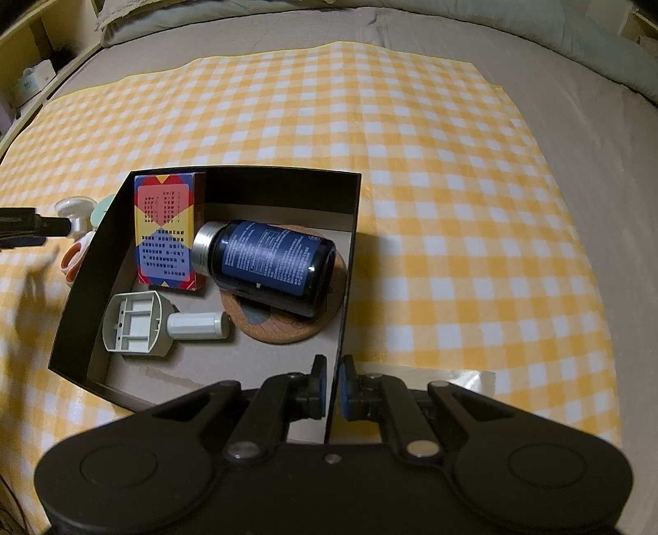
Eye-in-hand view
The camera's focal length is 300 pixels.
Between the spot at pixel (402,233) and the spot at pixel (514,380), the one lying at greater depth is the spot at pixel (402,233).
Seen from the camera, of the spot at pixel (241,366) and the spot at pixel (110,193) the further one is the spot at pixel (110,193).
In terms of distance to the camera, between the spot at pixel (335,43) and the spot at pixel (99,320) the larger belongs to the spot at pixel (335,43).
The estimated depth of the spot at pixel (568,410) from the camera is 0.187 m.
A string stretched from the spot at pixel (99,320) to the spot at pixel (241,366) would measure 0.127 m.
